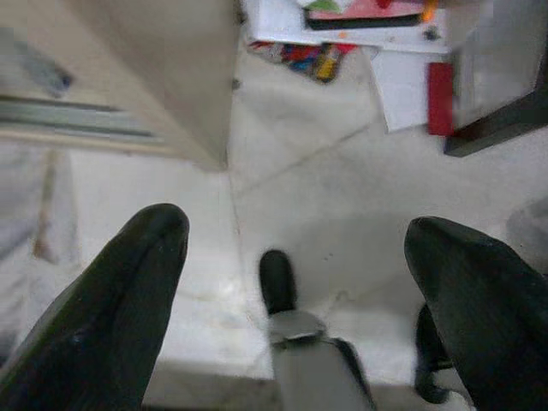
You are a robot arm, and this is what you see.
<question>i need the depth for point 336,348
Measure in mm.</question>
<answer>308 mm</answer>
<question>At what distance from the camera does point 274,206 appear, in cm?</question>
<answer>65.8 cm</answer>
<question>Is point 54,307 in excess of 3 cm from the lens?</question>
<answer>yes</answer>
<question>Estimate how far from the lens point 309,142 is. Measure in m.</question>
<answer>0.656 m</answer>
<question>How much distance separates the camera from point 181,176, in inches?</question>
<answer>26.0 in</answer>
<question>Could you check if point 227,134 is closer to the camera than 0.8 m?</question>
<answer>yes</answer>
